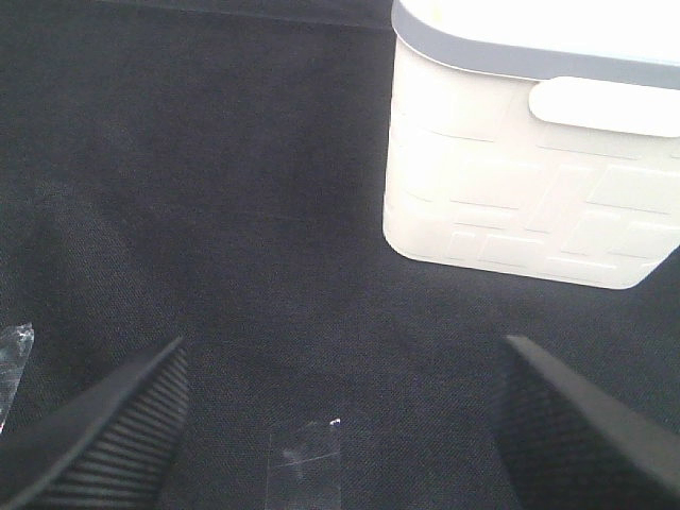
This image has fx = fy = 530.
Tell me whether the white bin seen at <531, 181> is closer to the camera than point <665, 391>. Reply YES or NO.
YES
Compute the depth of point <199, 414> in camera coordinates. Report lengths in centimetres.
28.3
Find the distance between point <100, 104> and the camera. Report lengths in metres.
0.443
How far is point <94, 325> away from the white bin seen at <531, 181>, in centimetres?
25.4
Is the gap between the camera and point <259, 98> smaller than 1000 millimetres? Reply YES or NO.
YES
